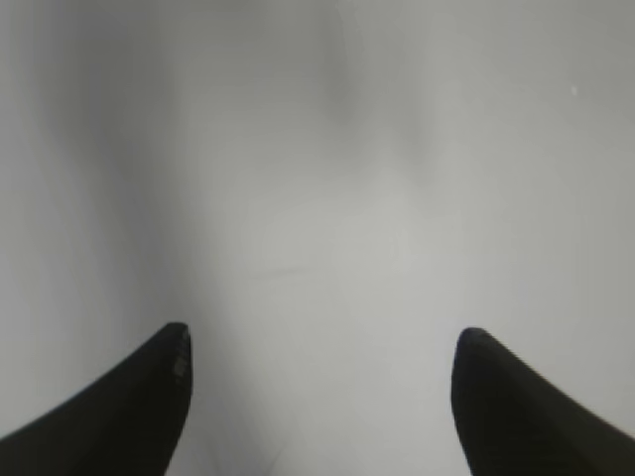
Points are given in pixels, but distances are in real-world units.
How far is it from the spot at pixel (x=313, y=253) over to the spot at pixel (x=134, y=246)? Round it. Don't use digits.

Four inches.

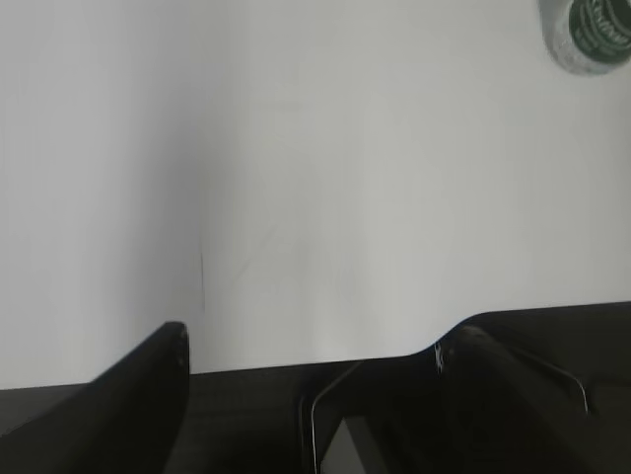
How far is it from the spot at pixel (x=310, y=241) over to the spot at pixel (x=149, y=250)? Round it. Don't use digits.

Five inches.

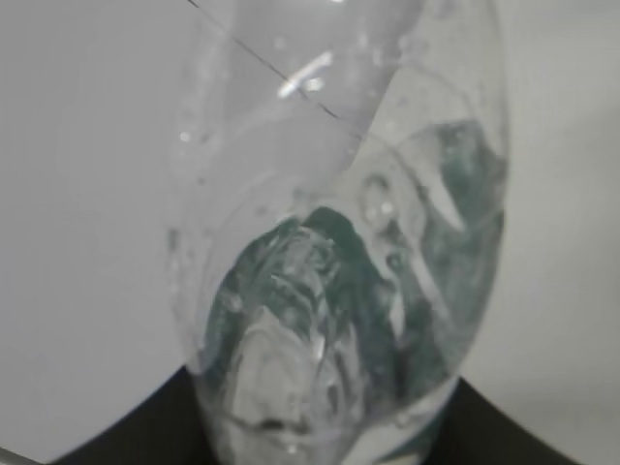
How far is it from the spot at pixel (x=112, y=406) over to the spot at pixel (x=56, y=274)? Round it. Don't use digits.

Five inches.

